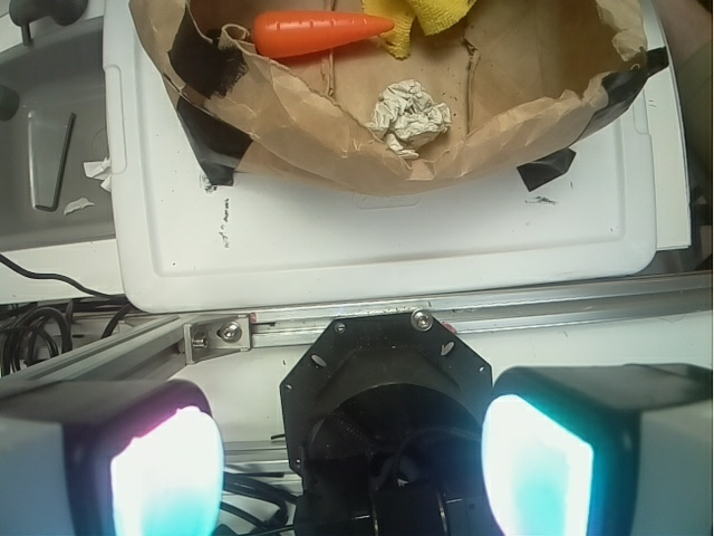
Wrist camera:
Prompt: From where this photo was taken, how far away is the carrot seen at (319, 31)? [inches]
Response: 9.6 in

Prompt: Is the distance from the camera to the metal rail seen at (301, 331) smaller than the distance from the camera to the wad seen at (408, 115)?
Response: no

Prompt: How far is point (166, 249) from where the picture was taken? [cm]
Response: 28.9 cm

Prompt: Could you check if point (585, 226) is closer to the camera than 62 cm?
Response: yes

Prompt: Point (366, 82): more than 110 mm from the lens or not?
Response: yes

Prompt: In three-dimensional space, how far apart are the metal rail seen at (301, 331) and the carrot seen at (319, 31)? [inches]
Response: 8.5 in

